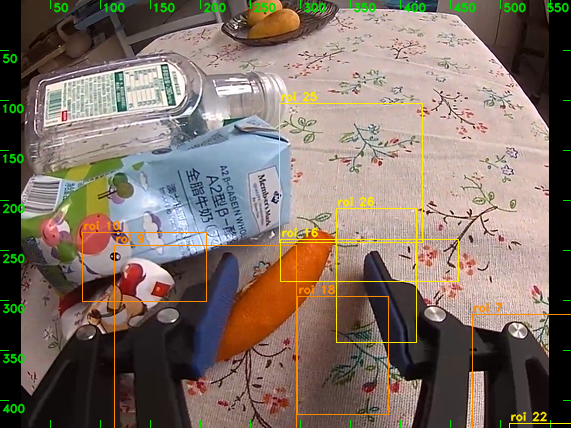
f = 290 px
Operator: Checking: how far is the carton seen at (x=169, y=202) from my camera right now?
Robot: The picture puts the carton seen at (x=169, y=202) at a depth of 10.6 centimeters.
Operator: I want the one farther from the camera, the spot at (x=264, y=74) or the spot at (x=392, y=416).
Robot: Of the spot at (x=264, y=74) and the spot at (x=392, y=416), the camera is farther from the spot at (x=264, y=74).
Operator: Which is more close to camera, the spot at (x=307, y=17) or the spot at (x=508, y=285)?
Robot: Measured from the camera, the closer of the spot at (x=307, y=17) and the spot at (x=508, y=285) is the spot at (x=508, y=285).
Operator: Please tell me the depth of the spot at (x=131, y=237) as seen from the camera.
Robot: The camera sees the spot at (x=131, y=237) at a depth of 9.6 centimeters.
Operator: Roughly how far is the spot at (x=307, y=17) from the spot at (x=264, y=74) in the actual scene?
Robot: The spot at (x=307, y=17) and the spot at (x=264, y=74) sit about 20.3 centimeters from each other.
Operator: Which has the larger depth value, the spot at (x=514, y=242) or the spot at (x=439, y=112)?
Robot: Of the spot at (x=514, y=242) and the spot at (x=439, y=112), the more distant from the viewpoint is the spot at (x=439, y=112).
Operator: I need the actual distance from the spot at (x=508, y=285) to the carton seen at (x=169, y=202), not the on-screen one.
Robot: As the crow flies, the spot at (x=508, y=285) to the carton seen at (x=169, y=202) is 15.0 centimeters.
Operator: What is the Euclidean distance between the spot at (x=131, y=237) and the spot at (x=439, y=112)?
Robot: Taking depth into account, the spot at (x=131, y=237) and the spot at (x=439, y=112) are 20.0 centimeters apart.
